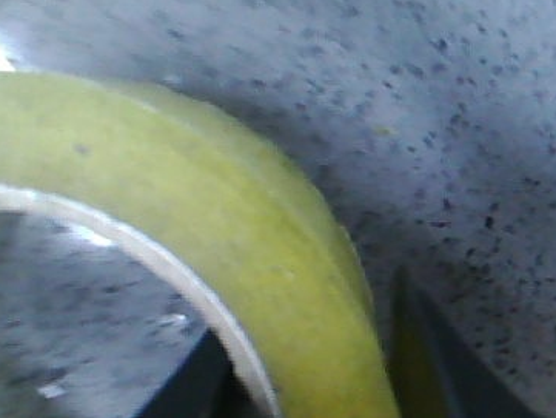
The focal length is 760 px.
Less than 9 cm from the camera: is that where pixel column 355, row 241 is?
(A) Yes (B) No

(B)

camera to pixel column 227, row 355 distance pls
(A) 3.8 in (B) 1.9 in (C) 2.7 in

(A)

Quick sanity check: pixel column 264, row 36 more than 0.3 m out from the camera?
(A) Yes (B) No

(B)

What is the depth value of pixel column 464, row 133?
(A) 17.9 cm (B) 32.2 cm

(A)

